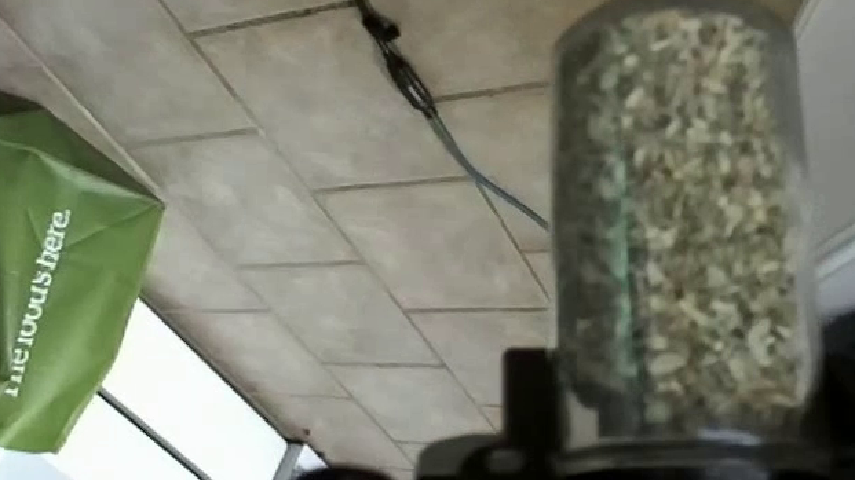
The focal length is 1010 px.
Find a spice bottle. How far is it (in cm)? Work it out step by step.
Pixel: (687, 222)
Endpoints: (551, 223), (808, 211)
Apparent span = √((808 - 551)² + (223 - 211)²) = 257 px
True span ≈ 3.8 cm
Distance from the camera = focal length · true span / apparent span = 1010 · 3.8 / 257 = 14.9 cm
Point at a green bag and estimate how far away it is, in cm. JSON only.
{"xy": [35, 290], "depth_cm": 159.5}
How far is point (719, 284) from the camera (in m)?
0.14
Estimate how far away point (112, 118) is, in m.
1.64
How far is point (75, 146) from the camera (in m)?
1.68
